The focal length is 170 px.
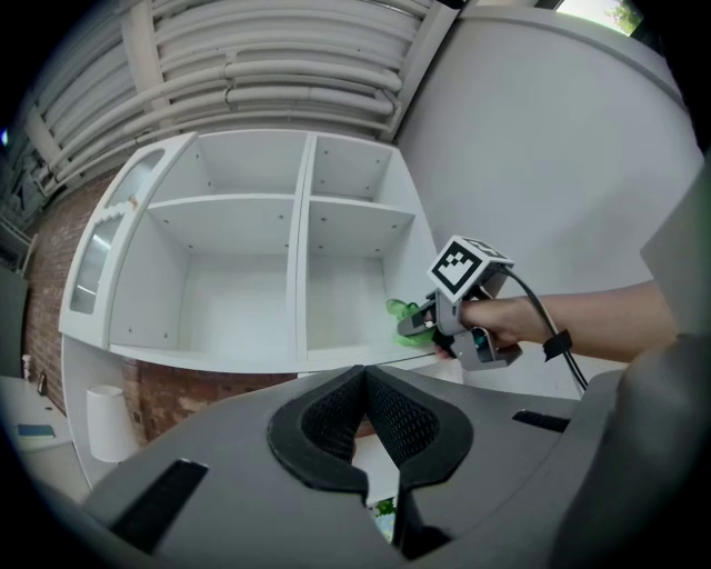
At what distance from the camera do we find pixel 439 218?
77.6 centimetres

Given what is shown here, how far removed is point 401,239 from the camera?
1.539 feet

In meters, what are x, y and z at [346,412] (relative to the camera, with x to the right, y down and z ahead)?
(-0.007, 0.075, 0.082)

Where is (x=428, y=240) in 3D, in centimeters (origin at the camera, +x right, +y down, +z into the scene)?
(16.6, -10.2, 37.9)

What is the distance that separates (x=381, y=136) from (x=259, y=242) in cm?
128.5

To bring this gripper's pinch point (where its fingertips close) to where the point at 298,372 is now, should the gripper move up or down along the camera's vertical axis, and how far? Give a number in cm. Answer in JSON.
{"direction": "down", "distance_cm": 7.7}

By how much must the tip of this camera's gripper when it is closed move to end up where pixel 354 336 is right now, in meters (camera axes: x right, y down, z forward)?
(-0.020, 0.107, 0.385)

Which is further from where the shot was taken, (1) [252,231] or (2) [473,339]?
(1) [252,231]

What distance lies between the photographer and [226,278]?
0.443 m

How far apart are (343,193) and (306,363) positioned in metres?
0.672

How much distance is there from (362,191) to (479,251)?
63.1cm

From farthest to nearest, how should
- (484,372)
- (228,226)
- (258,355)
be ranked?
(484,372)
(258,355)
(228,226)

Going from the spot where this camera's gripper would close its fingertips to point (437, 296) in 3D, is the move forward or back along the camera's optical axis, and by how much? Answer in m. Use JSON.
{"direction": "forward", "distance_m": 0.090}

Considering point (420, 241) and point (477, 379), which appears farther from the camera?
point (477, 379)

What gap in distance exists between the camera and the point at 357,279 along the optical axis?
557mm

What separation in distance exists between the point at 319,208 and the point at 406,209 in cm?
21.0

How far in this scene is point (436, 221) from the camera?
0.799 meters

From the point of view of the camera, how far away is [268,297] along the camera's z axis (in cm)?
46.4

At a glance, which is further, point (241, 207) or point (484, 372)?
point (484, 372)

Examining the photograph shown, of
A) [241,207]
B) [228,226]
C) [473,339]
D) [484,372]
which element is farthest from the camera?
[484,372]

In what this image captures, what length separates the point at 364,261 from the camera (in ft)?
1.922

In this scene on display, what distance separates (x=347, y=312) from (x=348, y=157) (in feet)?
1.756

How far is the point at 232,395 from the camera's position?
0.393 metres

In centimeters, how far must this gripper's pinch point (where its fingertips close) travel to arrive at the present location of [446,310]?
12.6

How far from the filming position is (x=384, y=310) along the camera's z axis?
0.548m

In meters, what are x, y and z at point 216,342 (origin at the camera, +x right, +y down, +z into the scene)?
(-0.410, 0.172, 0.382)

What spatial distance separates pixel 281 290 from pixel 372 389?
0.459 meters
